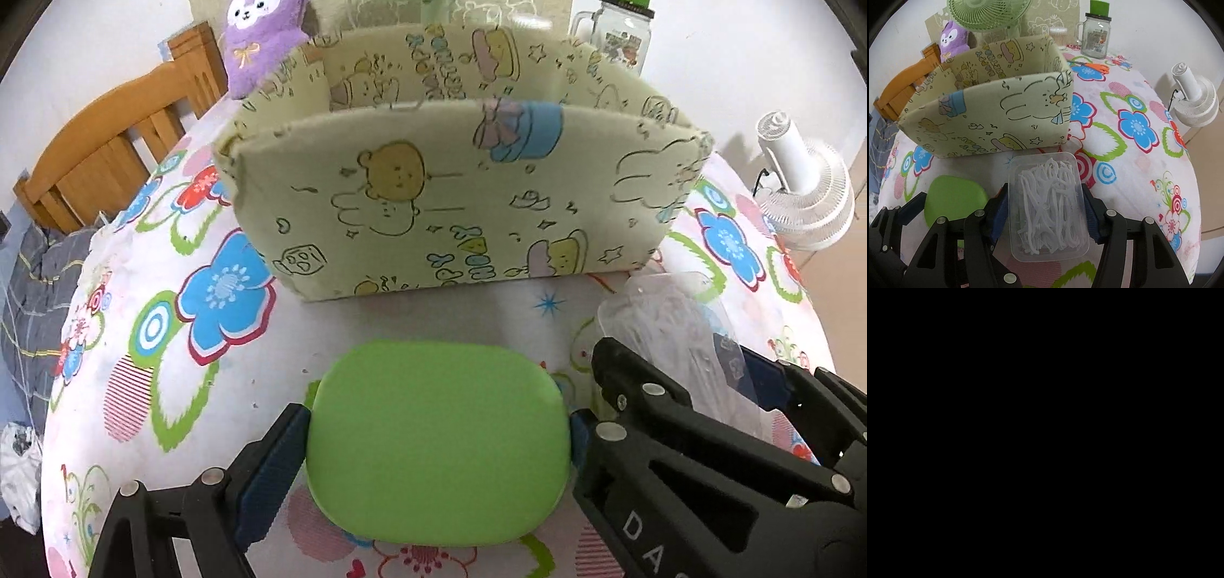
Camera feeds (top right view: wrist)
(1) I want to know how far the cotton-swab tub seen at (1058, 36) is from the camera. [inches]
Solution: 11.9 inches, roughly.
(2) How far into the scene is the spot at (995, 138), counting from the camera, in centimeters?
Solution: Looks like 13.0 centimeters.
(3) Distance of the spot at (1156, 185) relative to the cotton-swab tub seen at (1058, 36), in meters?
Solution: approx 0.439 meters
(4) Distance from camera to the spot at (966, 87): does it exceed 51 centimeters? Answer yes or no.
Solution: No.
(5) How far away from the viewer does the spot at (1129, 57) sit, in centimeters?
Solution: Close to 38.2 centimeters.
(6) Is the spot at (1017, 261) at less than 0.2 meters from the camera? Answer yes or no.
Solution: Yes.
